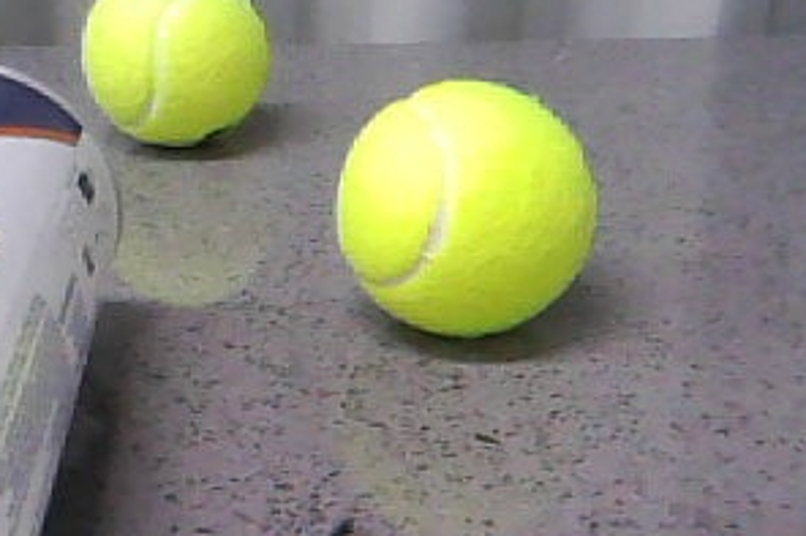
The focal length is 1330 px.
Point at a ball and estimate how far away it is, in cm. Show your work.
Position in the image: (469, 197)
Edges: (352, 265), (581, 150)
Apparent size = √((581 − 352)² + (265 − 150)²) = 256 px
Real size ≈ 6.3 cm
Distance = focal length × real size ÷ apparent size = 1330 × 6.3 ÷ 256 = 32.7 cm
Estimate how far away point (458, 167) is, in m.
0.317
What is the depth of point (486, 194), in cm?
31.5
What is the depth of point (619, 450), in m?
0.290
